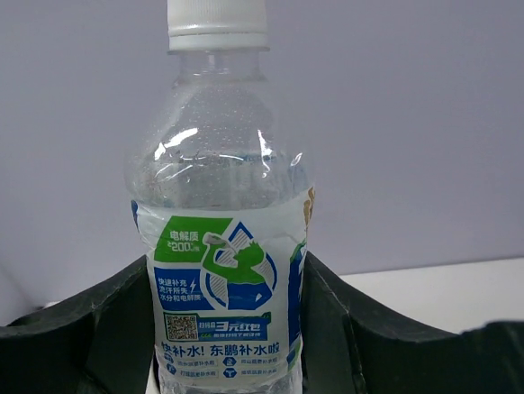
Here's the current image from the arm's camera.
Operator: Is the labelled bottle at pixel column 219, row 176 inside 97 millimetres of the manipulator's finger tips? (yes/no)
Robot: Yes.
